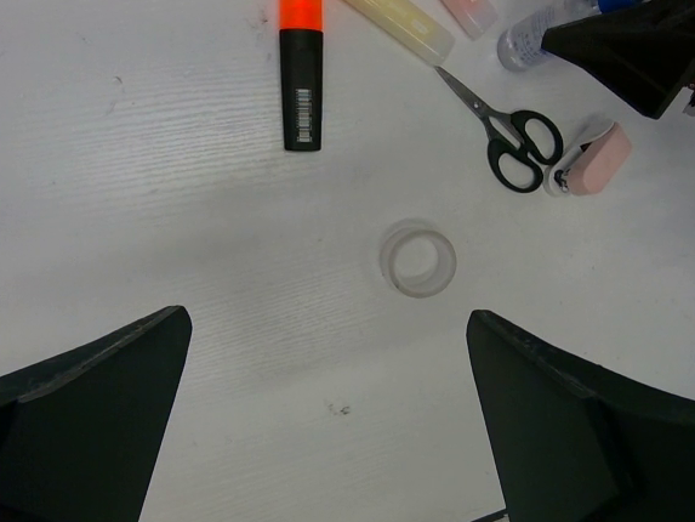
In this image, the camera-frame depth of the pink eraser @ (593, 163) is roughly 33 centimeters.
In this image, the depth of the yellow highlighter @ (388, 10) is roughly 30 centimeters.
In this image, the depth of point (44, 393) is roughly 8 centimeters.
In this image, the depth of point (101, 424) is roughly 10 centimeters.
